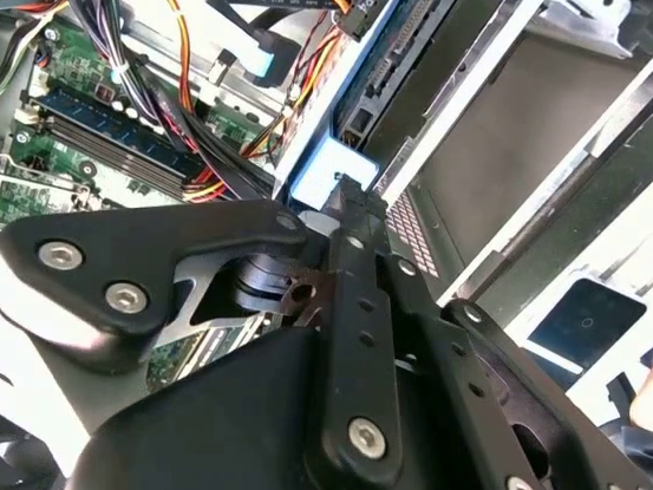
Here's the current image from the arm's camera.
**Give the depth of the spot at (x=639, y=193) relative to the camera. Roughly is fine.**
Looks like 154mm.

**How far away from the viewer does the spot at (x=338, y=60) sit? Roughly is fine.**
Estimated at 165mm.

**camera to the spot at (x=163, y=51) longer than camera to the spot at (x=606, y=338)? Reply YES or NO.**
NO

